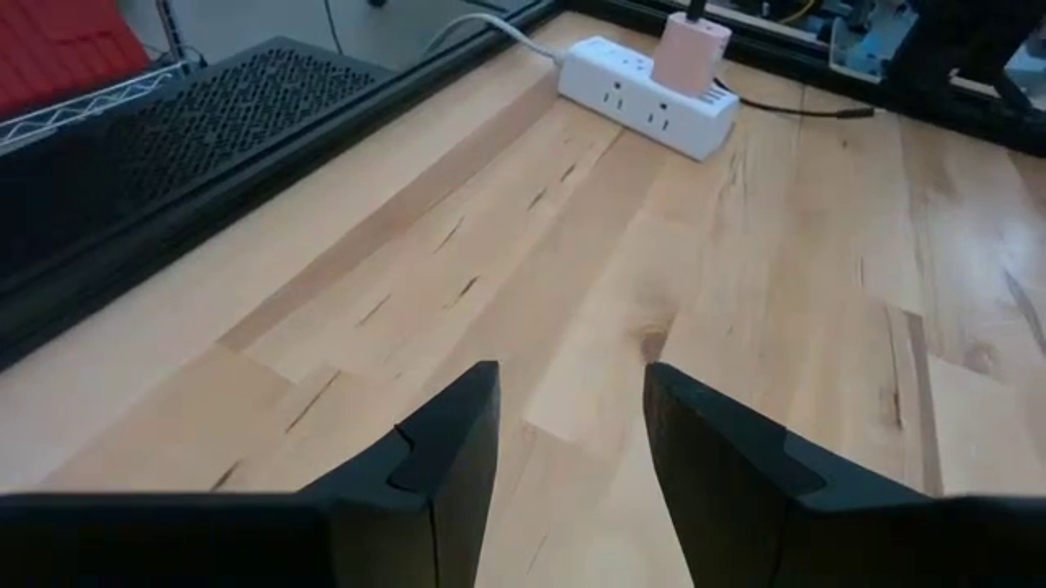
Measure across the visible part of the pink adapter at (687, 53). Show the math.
Actual size: about 4.2 cm
Edge pixels: (659, 43), (716, 65)
Apparent size = sqrt((716 - 659)^2 + (65 - 43)^2) = 61 px
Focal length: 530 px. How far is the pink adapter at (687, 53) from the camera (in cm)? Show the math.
Distance = focal length * actual size / apparent size = 530 * 4.2 / 61 = 36.5 cm
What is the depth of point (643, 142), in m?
0.405
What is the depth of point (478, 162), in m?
0.356
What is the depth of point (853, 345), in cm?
28.4
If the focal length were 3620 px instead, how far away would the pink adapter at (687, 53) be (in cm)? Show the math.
Distance = focal length * actual size / apparent size = 3620 * 4.2 / 61 = 249.2 cm
